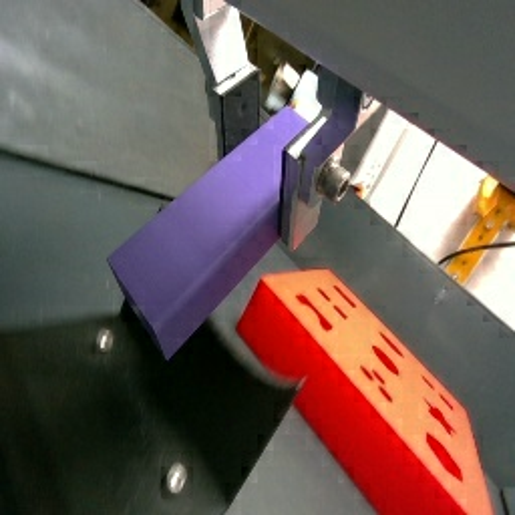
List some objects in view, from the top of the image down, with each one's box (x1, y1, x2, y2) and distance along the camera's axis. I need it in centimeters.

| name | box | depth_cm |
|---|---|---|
| yellow metal bracket | [447, 177, 515, 284] | 51.0 |
| red box | [237, 270, 493, 515] | 24.3 |
| black curved plastic part | [0, 310, 296, 515] | 15.6 |

